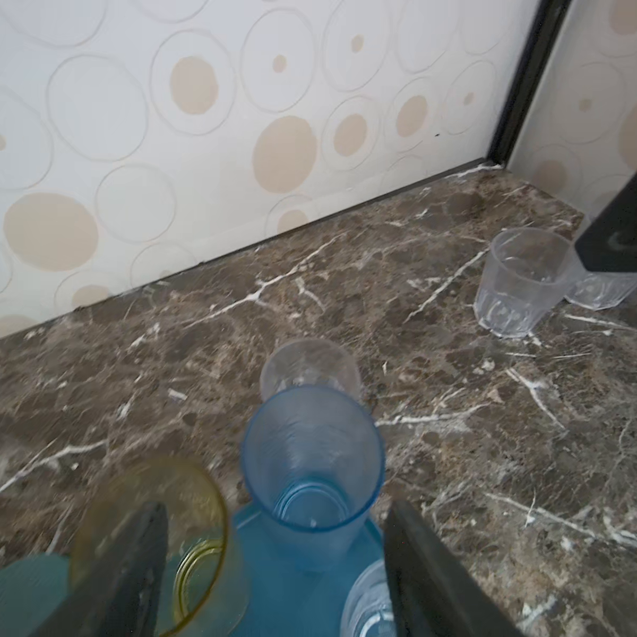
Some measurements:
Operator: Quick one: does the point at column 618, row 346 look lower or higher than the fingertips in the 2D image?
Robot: Higher
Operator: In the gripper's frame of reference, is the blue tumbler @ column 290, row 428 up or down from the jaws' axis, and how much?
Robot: Down by 8.7 centimetres
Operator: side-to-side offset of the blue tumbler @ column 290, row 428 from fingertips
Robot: Right by 1.3 centimetres
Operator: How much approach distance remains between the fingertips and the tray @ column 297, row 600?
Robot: Approx. 9.4 centimetres
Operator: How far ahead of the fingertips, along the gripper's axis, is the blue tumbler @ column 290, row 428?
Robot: Approx. 12.8 centimetres
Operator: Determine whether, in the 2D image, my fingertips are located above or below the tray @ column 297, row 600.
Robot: Above
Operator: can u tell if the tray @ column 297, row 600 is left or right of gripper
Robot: Right
